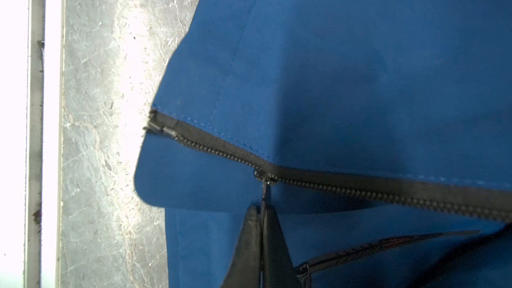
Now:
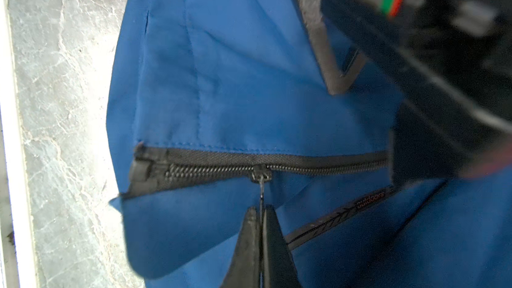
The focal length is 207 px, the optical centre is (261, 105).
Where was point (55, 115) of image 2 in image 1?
[99, 102]
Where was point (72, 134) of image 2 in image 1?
[114, 125]
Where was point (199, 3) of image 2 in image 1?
[273, 17]
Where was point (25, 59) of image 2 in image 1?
[76, 36]
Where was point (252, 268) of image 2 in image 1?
on the gripper
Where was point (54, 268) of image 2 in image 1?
[77, 257]
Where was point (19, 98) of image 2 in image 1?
[64, 77]
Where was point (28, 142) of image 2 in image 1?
[68, 125]
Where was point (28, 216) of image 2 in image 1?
[58, 201]
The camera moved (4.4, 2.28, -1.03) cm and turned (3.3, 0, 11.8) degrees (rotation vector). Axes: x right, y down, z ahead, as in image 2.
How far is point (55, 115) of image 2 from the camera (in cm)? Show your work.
Same point in image 1: (99, 102)
Lens distortion: small
With the camera's turn undone = (99, 102) rotated by (-3.3, 0, -11.8) degrees = (102, 147)
Disparity in x = 102 - 55 = 47 px
Pixels from centre = 102 - 261 = -159 px
Depth = (focal length · move right - pixels from centre · move ahead) / disparity = (207 · 4.4 - (-159) · (-1.03)) / 47 = (910.8 - 163.77) / 47 = 747.03 / 47 = 15.9 cm
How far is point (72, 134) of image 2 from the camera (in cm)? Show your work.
Same point in image 1: (114, 125)
Lens distortion: small
With the camera's turn undone = (114, 125) rotated by (-3.3, 0, -11.8) degrees = (121, 167)
Disparity in x = 121 - 72 = 49 px
Pixels from centre = 121 - 261 = -140 px
Depth = (focal length · move right - pixels from centre · move ahead) / disparity = (207 · 4.4 - (-140) · (-1.03)) / 49 = (910.8 - 144.2) / 49 = 766.6 / 49 = 15.6 cm
